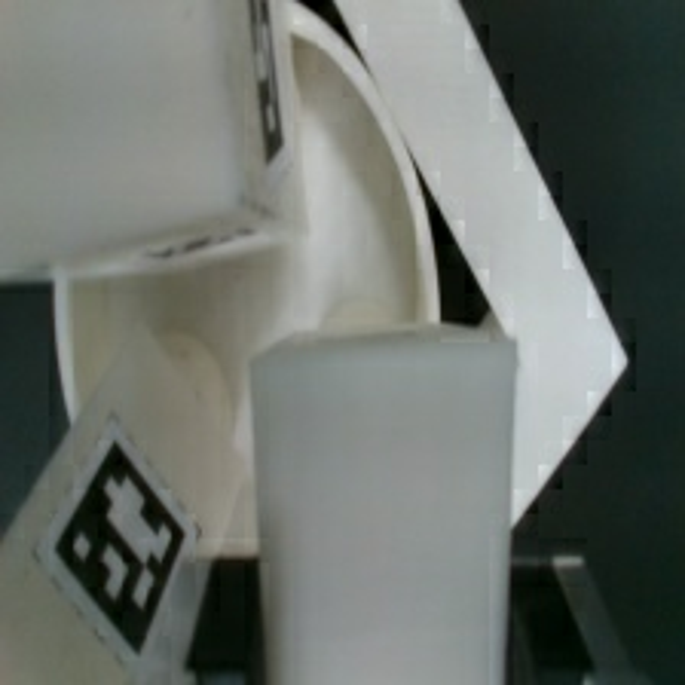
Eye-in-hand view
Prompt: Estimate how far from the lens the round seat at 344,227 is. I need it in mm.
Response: Estimated at 145 mm.

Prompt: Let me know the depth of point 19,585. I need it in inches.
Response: I'd say 3.6 in.

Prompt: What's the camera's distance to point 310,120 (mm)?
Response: 138 mm from the camera.

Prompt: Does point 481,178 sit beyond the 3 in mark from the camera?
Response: Yes

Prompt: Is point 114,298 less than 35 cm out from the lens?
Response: Yes

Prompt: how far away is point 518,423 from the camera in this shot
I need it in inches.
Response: About 5.2 in from the camera.

